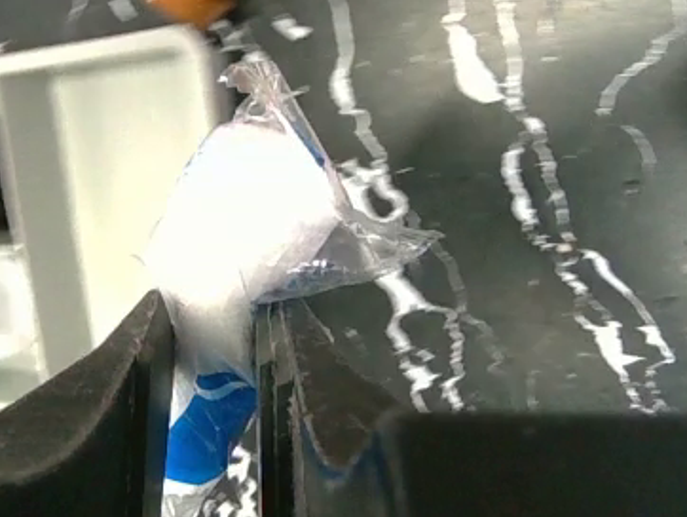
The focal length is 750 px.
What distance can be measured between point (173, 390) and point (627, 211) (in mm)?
166

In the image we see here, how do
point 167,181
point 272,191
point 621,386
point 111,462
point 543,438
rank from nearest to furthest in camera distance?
1. point 543,438
2. point 111,462
3. point 272,191
4. point 621,386
5. point 167,181

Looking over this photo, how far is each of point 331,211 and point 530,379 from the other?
0.540ft

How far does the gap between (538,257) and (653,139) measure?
50 mm

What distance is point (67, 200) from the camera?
0.297 meters

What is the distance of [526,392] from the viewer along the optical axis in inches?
10.53

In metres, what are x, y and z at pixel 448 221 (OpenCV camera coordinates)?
(0.035, -0.013, 0.260)

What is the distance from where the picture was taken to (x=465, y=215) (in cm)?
25.8

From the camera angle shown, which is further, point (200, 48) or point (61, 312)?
point (61, 312)

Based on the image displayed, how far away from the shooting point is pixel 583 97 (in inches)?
9.37

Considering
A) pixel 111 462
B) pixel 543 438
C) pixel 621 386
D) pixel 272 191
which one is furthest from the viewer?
pixel 621 386

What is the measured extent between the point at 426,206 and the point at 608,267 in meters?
0.061

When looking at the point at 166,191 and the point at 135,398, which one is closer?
the point at 135,398

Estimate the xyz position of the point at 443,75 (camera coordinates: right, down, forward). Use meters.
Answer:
(0.032, -0.060, 0.248)

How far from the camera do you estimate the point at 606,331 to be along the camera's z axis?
255 mm

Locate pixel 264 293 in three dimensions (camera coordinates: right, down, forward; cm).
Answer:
(-1.3, 0.6, 12.3)

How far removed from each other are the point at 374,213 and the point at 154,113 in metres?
0.093

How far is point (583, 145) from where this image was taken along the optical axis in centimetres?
24.2

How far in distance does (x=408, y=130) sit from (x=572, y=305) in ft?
0.258

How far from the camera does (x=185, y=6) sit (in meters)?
0.230

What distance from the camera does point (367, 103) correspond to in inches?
10.13

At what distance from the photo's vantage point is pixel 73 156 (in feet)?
0.964

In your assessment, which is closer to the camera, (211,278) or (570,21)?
(211,278)
